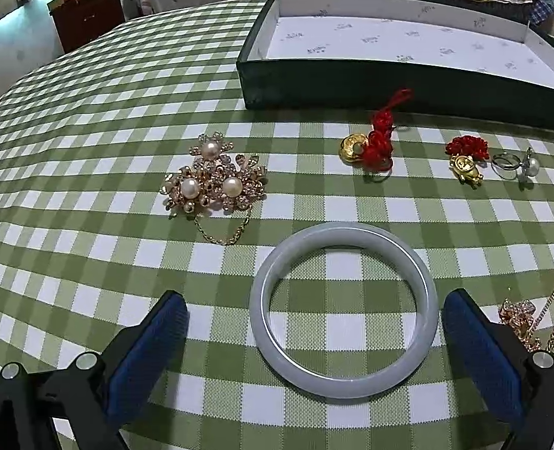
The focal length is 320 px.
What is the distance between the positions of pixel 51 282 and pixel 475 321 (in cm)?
18.8

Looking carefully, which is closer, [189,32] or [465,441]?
[465,441]

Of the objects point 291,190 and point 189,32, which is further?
point 189,32

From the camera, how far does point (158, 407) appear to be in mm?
99

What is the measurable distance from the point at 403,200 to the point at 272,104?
0.103 metres

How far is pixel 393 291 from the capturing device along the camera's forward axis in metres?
0.118

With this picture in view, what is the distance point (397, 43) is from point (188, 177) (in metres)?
0.241

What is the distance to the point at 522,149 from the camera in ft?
0.518

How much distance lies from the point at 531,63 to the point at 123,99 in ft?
1.392

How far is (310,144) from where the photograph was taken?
0.172 meters

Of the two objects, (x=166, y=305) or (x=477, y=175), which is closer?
(x=166, y=305)

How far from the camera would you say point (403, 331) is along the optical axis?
10.7cm

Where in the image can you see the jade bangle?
(344,310)

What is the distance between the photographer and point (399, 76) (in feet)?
0.527

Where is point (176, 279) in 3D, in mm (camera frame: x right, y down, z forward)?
(-44, 24, 130)

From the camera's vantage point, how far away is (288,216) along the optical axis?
0.144 meters

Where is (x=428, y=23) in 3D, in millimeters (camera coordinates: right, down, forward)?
(175, -241, 290)

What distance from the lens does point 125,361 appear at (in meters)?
0.076
